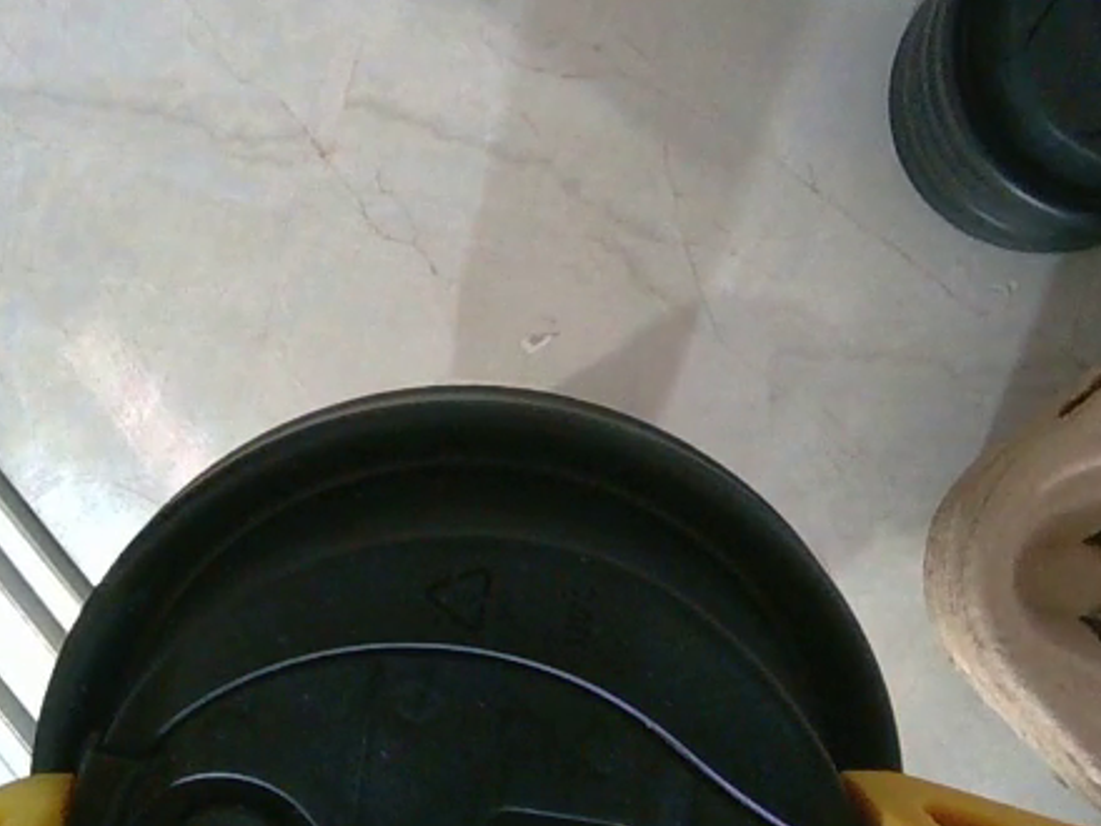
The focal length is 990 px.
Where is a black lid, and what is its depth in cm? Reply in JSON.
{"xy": [456, 719], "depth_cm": 8.3}
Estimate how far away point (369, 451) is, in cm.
9.3
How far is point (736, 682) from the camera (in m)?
0.08
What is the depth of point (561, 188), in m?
0.30
